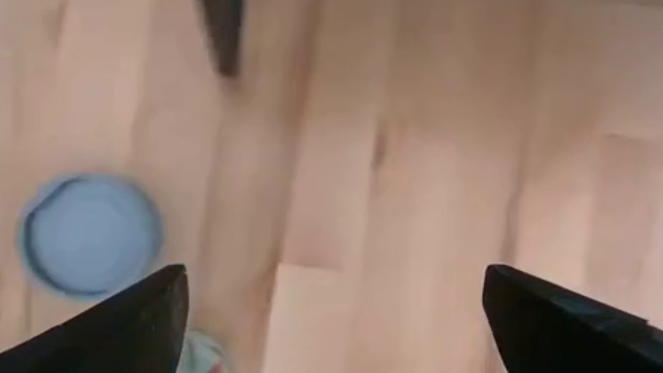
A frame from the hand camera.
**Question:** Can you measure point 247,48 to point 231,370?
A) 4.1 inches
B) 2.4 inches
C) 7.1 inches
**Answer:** C

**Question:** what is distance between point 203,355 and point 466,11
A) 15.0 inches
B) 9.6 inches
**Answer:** B

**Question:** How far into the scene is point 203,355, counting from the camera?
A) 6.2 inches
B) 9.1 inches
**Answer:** B

